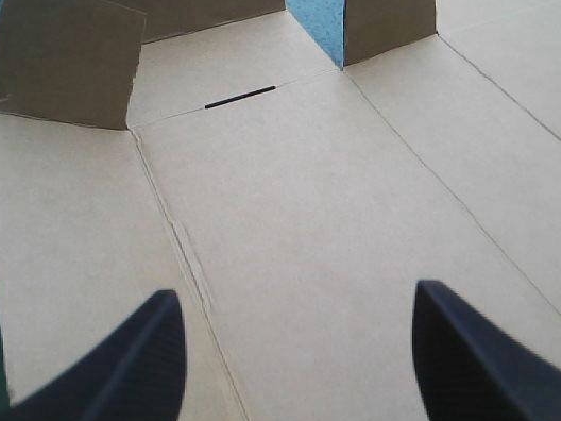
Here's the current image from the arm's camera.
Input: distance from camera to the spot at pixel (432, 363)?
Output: Approximately 0.105 meters.
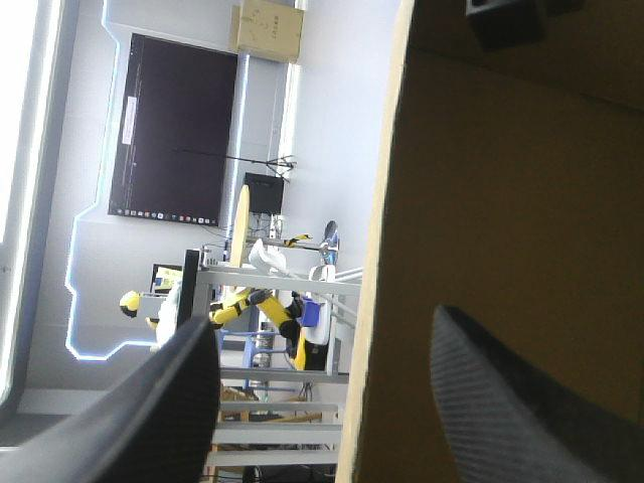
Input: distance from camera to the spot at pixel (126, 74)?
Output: Approximately 5.552 meters.
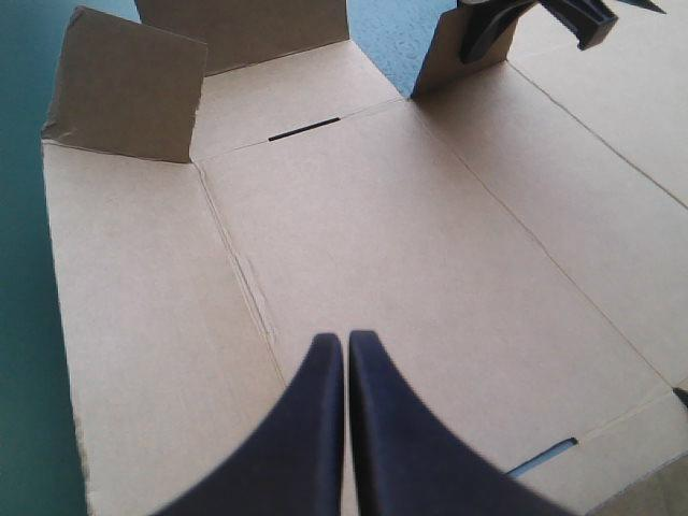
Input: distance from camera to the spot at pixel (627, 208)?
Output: Approximately 0.355 meters.
